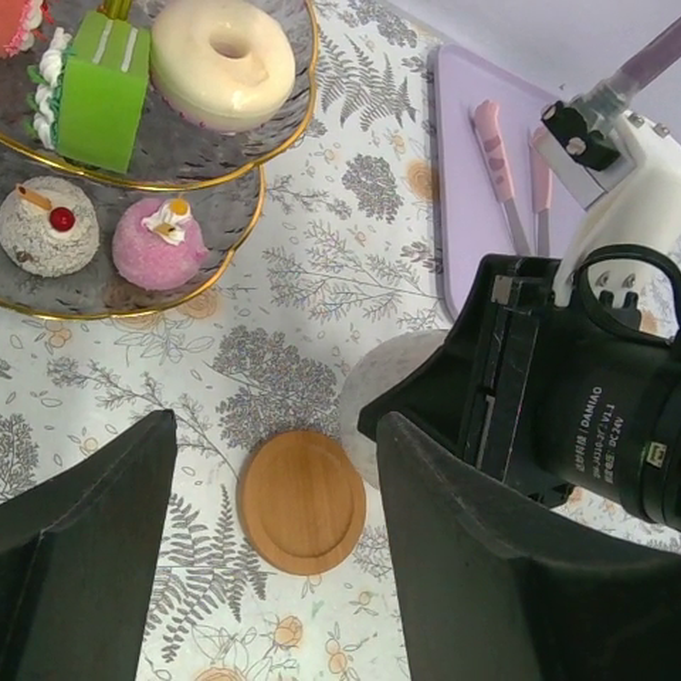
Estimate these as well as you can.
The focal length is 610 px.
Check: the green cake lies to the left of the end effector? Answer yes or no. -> yes
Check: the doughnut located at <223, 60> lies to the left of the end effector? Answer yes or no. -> yes
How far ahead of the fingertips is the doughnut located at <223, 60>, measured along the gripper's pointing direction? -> 189 mm.
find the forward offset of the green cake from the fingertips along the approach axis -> 139 mm along the approach axis.
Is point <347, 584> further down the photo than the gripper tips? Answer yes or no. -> Yes.
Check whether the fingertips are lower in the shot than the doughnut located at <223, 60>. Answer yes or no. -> Yes.
